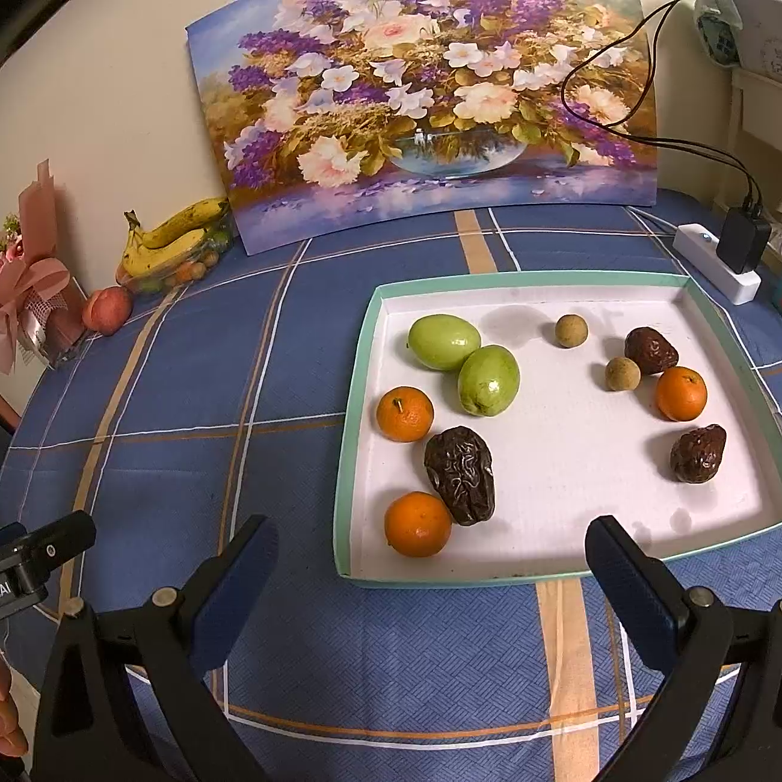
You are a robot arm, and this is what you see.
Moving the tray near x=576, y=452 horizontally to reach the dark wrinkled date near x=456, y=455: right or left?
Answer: Left.
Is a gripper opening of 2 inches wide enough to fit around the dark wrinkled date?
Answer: Yep.
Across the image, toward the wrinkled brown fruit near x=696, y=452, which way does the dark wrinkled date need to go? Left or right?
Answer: Right.
